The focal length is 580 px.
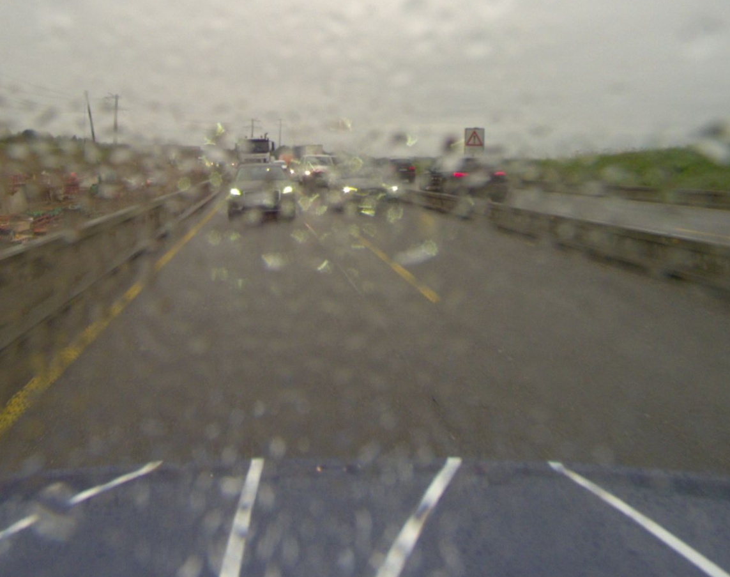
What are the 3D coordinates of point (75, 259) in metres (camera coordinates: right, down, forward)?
(-3.31, -0.28, 6.22)

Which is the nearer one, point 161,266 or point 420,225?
point 161,266

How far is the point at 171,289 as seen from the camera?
7.48 metres

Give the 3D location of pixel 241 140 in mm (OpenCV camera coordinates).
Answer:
(-9565, -11020, 42338)

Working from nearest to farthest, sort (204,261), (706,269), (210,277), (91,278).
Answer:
(91,278)
(706,269)
(210,277)
(204,261)

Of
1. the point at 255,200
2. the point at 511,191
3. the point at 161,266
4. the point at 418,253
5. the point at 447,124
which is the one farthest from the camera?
the point at 447,124

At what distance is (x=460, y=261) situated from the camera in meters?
9.66

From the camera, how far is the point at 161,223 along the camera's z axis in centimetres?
1156

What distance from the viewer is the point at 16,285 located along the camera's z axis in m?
4.57

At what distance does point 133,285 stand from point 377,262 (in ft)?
12.6

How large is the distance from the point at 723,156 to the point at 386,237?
23.6m

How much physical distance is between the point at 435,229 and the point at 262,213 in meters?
4.19

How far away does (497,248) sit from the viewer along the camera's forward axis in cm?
1095

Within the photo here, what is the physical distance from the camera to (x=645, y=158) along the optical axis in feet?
115

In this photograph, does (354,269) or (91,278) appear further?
(354,269)

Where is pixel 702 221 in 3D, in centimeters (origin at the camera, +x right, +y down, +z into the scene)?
(765, -172, 1523)

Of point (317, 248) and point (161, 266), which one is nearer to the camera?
point (161, 266)

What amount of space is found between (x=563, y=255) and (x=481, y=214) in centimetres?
391

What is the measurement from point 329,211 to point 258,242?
22.3ft

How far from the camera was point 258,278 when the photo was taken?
8210 millimetres

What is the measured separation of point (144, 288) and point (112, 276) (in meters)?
0.52

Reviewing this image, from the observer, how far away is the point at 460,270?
894 centimetres

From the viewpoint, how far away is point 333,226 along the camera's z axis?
14.2 metres
